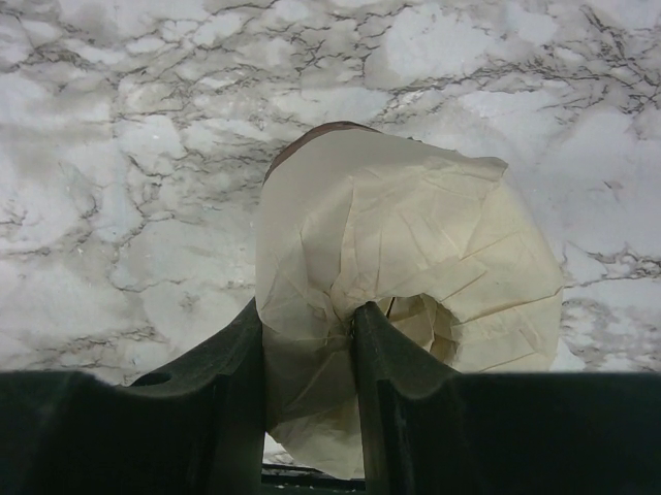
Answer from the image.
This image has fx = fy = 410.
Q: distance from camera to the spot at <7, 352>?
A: Depth: 12.5 inches.
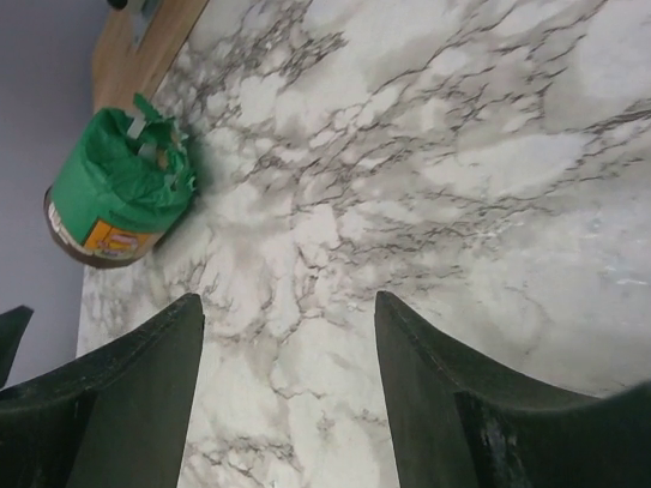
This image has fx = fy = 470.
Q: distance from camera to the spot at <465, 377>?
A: Depth: 3.2 inches.
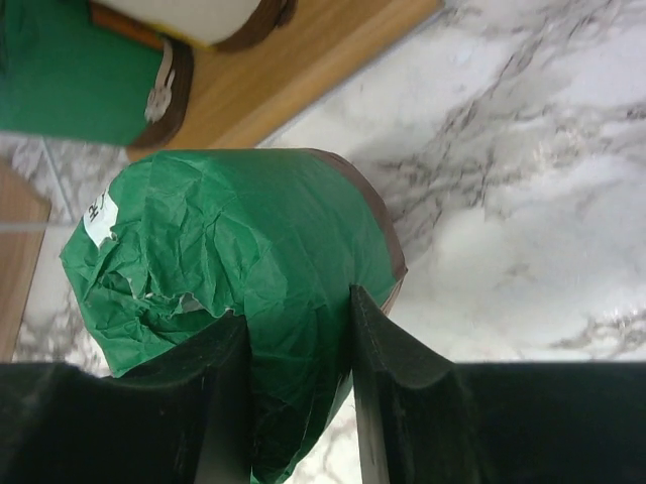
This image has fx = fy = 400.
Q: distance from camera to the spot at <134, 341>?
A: Depth: 5.4 inches.
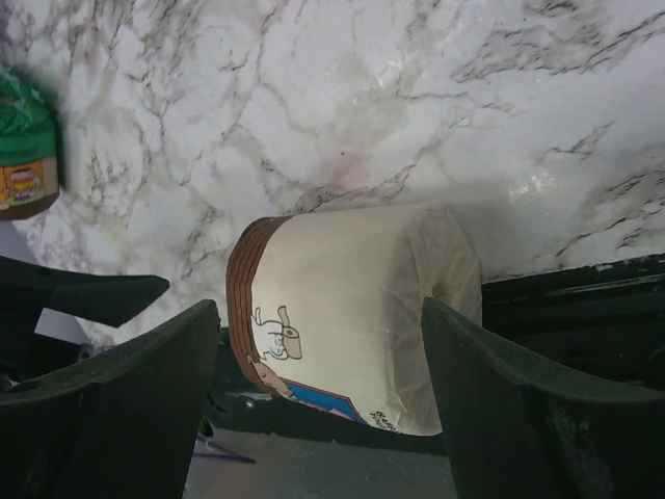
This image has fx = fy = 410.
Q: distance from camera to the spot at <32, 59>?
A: Depth: 16.4 inches.
